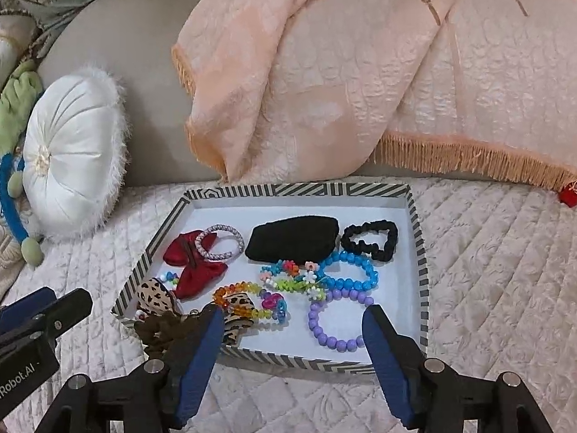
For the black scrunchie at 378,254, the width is 6 cm.
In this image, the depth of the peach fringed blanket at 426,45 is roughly 26 cm.
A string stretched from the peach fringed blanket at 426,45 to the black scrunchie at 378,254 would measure 27 cm.
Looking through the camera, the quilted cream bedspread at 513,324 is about 20 cm away.
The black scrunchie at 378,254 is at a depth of 29 cm.
